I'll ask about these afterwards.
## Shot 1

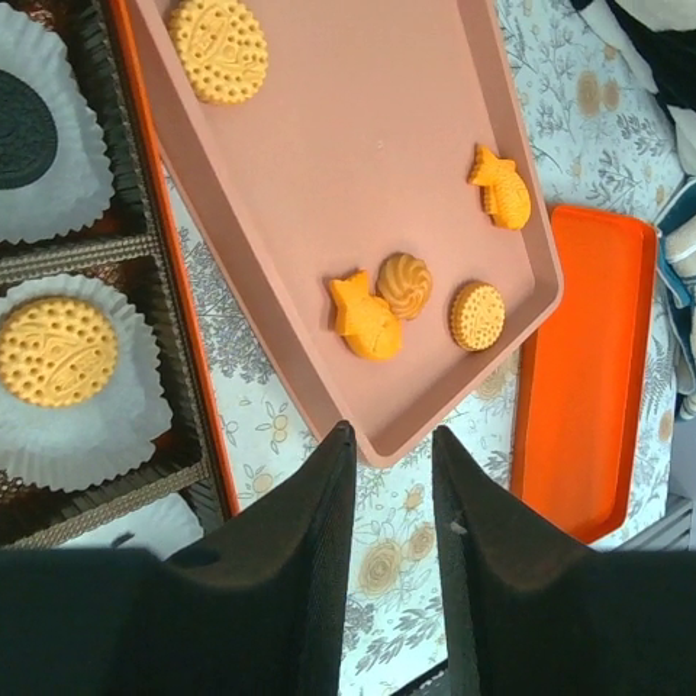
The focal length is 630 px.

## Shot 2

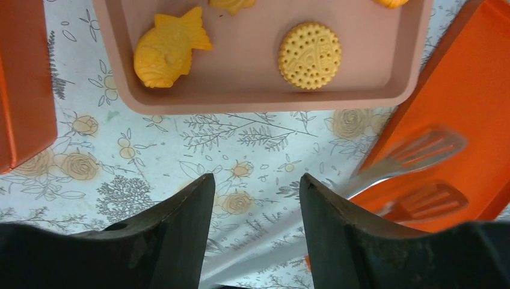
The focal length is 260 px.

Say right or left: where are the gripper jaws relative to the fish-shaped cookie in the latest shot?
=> Right.
